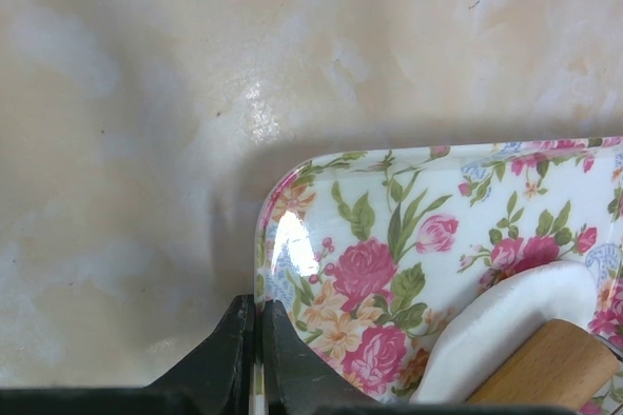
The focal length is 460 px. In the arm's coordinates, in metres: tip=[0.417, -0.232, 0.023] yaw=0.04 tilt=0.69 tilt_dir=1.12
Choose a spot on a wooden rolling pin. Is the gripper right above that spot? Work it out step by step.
Wooden rolling pin: at (560, 368)
Going straight down, the gripper lands at: (251, 307)
Offset right in the picture ≈ 0.126 m
Offset up in the picture ≈ -0.036 m
Picture right, in the arm's axes = (cos(yaw), sin(yaw)) = (cos(0.04), sin(0.04)) = (0.999, 0.040)
Picture up, in the arm's axes = (-sin(yaw), cos(yaw)) = (-0.040, 0.999)
Move = offset right × picture right + offset up × picture up = 0.126 × (0.999, 0.040) + (-0.036) × (-0.040, 0.999) = (0.127, -0.031) m
New position = tip + move = (0.417, -0.232) + (0.127, -0.031) = (0.544, -0.263) m
Distance to move = √(0.127² + (-0.031)²) = 0.131 m
Lined up (within 0.02 m)? 0.131 ≥ 0.02, so no
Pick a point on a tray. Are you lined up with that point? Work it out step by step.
Tray: at (398, 226)
Going straight down, the gripper lands at: (251, 307)
Offset right in the picture ≈ 0.056 m
Offset up in the picture ≈ 0.024 m
Picture right, in the arm's axes = (cos(yaw), sin(yaw)) = (cos(0.04), sin(0.04)) = (0.999, 0.040)
Picture up, in the arm's axes = (-sin(yaw), cos(yaw)) = (-0.040, 0.999)
Move = offset right × picture right + offset up × picture up = 0.056 × (0.999, 0.040) + 0.024 × (-0.040, 0.999) = (0.055, 0.026) m
New position = tip + move = (0.417, -0.232) + (0.055, 0.026) = (0.472, -0.206) m
Distance to move = √(0.055² + 0.026²) = 0.061 m
Lined up (within 0.02 m)? 0.061 ≥ 0.02, so no
